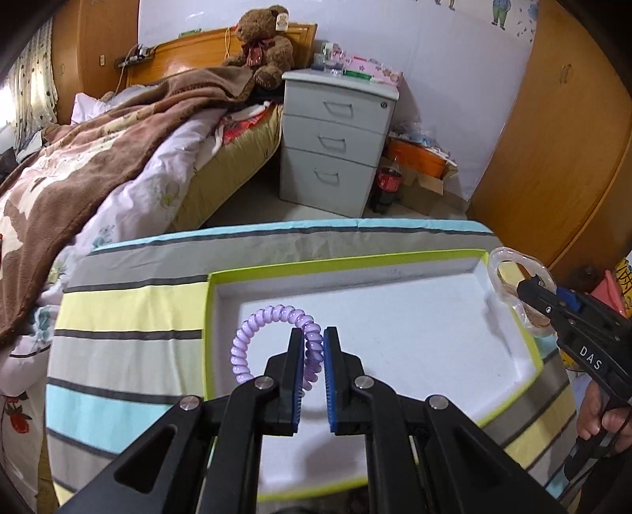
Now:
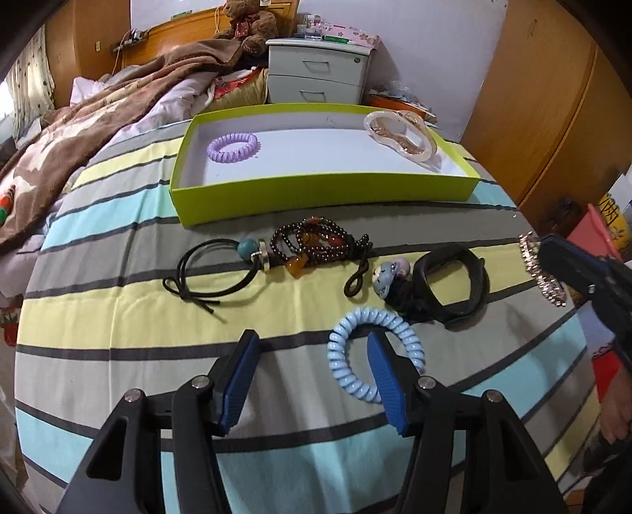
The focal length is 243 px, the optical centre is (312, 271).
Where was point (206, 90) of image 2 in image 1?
[213, 132]
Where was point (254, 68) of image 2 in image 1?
[267, 104]
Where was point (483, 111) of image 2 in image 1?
[505, 159]
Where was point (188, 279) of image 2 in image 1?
out of view
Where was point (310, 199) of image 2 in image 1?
hidden
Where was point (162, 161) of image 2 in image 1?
[172, 343]
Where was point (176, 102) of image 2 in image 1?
[178, 156]
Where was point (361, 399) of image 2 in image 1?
out of view
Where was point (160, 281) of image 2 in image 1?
out of view
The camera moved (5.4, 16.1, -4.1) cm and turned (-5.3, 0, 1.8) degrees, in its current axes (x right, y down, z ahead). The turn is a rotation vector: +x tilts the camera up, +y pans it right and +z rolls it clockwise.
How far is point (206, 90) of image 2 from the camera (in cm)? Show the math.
Match in image 1: (213, 132)
Lens distortion: too large to triangulate
Estimated depth ≈ 60.2 cm
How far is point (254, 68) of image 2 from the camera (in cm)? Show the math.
Match in image 1: (267, 104)
Lens distortion: too large to triangulate
Estimated depth ≈ 73.9 cm
